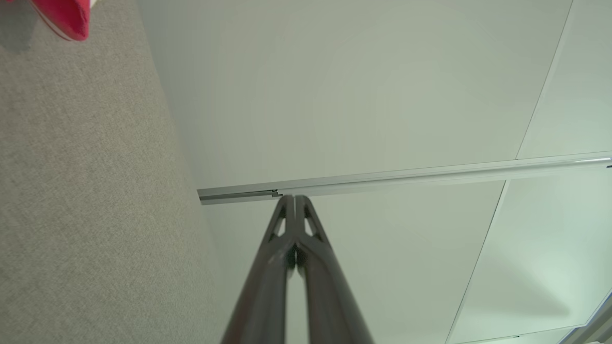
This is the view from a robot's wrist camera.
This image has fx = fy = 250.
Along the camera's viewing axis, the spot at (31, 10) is 155 mm out.
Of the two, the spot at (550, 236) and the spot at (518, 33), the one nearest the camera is the spot at (518, 33).
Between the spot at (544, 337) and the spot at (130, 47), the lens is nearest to the spot at (130, 47).
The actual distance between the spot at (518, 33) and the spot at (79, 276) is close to 931 mm.
